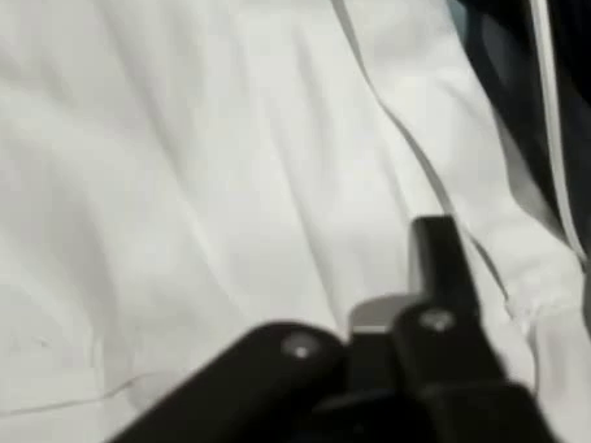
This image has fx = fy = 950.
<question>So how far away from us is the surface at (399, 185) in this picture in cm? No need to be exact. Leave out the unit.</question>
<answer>30</answer>
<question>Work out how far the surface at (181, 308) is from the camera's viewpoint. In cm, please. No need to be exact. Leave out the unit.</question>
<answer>29</answer>
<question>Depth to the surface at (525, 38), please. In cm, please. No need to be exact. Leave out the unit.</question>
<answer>31</answer>
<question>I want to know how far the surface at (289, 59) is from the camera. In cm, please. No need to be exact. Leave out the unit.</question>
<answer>31</answer>
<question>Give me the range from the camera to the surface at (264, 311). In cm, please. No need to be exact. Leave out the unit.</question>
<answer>29</answer>
